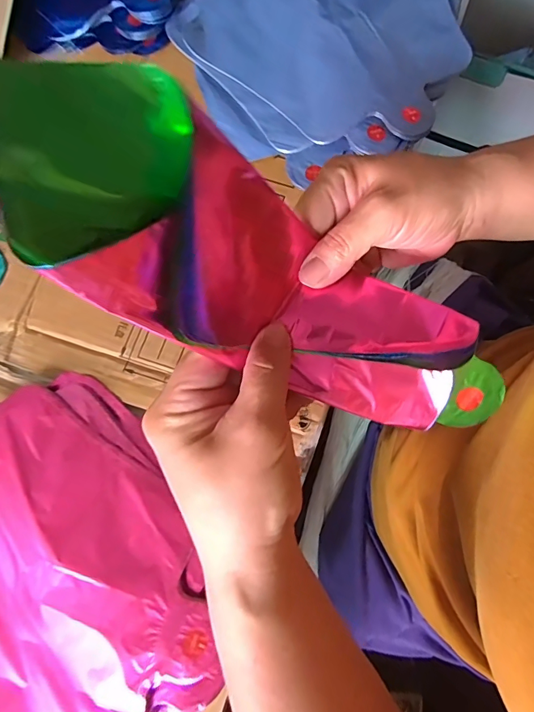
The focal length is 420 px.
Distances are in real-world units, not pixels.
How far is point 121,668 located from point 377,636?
0.893ft

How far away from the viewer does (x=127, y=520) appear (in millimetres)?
319

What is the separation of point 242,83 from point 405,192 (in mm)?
234

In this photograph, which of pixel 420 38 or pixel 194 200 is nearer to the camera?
pixel 194 200

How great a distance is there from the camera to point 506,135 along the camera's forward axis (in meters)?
0.46

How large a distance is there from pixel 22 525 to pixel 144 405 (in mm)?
105

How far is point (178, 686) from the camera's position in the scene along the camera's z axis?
0.30 meters

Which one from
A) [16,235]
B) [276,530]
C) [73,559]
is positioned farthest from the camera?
[73,559]

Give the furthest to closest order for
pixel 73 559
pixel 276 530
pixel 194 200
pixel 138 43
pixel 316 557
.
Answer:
pixel 316 557
pixel 138 43
pixel 73 559
pixel 276 530
pixel 194 200

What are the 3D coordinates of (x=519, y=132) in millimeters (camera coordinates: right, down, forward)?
(319, -281, 451)

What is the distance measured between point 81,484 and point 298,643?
19.1 cm

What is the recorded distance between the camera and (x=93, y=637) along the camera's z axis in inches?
12.16

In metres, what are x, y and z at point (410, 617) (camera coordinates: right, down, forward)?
(0.156, 0.262, 0.429)

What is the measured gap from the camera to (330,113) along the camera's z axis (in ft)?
1.08

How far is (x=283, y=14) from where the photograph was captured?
1.161 ft

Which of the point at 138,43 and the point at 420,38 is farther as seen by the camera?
the point at 138,43

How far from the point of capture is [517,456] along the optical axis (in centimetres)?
19.8

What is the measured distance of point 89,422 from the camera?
1.114 ft

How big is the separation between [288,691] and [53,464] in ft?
0.71

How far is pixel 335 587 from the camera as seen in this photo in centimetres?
46.5

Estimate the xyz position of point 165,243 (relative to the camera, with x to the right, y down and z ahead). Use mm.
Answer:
(-35, -45, 171)

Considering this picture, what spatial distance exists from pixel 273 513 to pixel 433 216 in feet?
0.53

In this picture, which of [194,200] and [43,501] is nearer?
[194,200]
